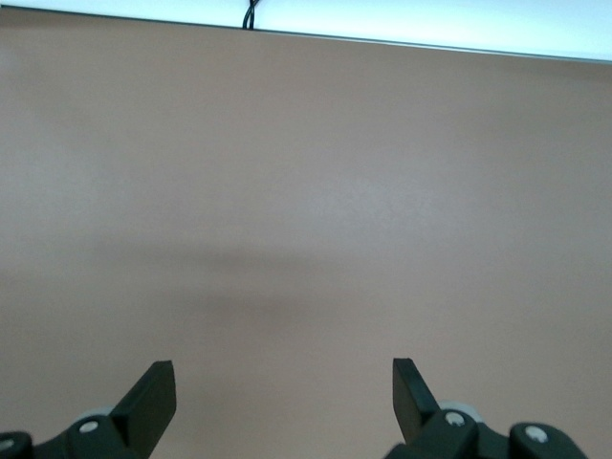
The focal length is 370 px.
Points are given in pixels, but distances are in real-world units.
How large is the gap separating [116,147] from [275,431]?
52.2 centimetres

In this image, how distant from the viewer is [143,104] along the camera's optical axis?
1.914 feet

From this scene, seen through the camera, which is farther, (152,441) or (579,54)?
(579,54)

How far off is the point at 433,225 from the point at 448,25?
300mm

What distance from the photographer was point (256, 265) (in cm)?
58.3

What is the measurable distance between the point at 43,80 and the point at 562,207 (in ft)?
2.751

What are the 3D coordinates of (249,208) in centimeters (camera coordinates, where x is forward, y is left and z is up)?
(58.0, 9.3, 3.5)

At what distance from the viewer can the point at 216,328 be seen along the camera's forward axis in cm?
58.9

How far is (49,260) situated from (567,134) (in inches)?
32.99

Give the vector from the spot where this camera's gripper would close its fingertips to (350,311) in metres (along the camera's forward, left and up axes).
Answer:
(0.413, -0.076, -0.065)

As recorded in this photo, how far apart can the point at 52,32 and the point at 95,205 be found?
28.5 centimetres

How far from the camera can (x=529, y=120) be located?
55.1 centimetres

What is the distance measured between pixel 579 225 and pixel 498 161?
15.6 cm

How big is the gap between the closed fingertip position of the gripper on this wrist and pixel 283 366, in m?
0.450

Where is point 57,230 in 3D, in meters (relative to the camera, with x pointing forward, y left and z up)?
(0.599, 0.409, 0.000)

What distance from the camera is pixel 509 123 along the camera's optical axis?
553 mm

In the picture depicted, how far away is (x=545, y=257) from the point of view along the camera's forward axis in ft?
1.826

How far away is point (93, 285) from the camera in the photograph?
0.599 metres

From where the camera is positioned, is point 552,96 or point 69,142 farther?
point 69,142

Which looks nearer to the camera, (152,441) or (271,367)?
(152,441)

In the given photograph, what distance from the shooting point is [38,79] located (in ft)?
1.946

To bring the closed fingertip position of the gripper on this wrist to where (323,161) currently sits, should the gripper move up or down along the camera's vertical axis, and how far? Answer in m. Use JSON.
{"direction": "up", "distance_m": 0.167}

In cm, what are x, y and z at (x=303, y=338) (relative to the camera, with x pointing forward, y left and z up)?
(58.2, 0.8, -16.8)

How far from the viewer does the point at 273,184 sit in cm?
57.6

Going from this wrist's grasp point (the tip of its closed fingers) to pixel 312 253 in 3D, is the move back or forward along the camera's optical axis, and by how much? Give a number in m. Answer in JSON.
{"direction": "forward", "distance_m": 0.413}
